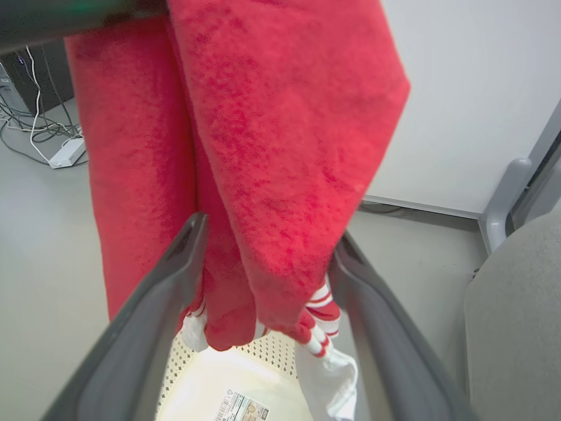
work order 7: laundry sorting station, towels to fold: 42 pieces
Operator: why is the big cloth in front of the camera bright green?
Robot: it's not green, the big cloth is red.
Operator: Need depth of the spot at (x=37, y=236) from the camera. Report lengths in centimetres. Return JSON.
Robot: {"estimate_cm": 80.8}
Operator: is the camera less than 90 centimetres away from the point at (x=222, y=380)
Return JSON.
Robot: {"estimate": true}
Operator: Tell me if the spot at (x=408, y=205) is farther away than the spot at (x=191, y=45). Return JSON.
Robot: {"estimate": true}
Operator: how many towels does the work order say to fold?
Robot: 42 pieces
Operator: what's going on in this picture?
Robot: a red cloth item with some white parts hangs between the dark gripper fingers, above a cream container with small holes on a grey floor.
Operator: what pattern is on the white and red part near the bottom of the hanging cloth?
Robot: red and white stripes
